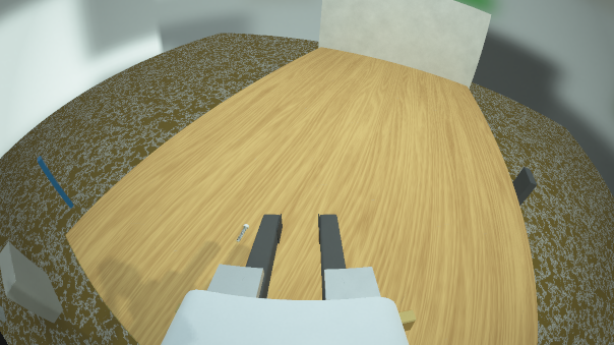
Sideways and up-down adjustment to point the claw at the bolt located at x=242, y=233? No need to be exact.
left by 71 mm, down by 68 mm
Is pixel x=363, y=263 higher or lower than the gripper's aim point in the wrist camera, and by what distance? No need to be exact.
down by 92 mm
How far should you strafe to line up with pixel x=334, y=183? No need to be exact.
right by 38 mm
how much do we shift the wrist sideways to center the fingers on pixel x=363, y=263
No need to be exact.
right by 62 mm
Am I to the right of pixel x=254, y=165, meaning I should slide left?
yes
Estimate how much forward motion is left before the fingertips come level with pixel x=363, y=263. No need to be exact.
50 mm
